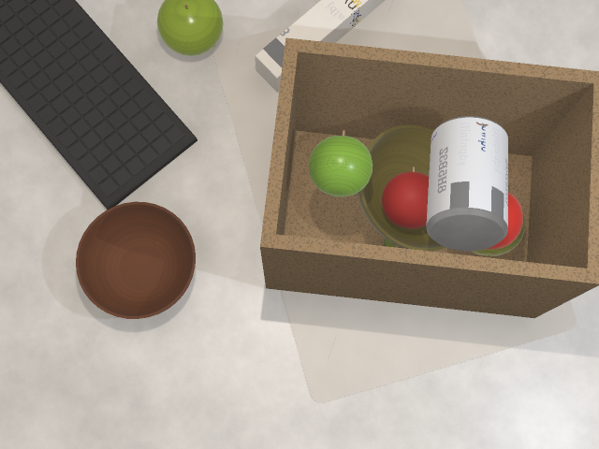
Which would the camera see as farther away: the keyboard at <87, 97> or the can at <468, 184>?
=> the keyboard
Guess how far the bowl at <136, 260> is from the lens.
=> about 1.012 m
camera to the spot at pixel <97, 290> distance pls
=> about 0.984 m
Please tell me the depth of the spot at pixel <349, 131> as seen from the camera.
=> about 1.033 m
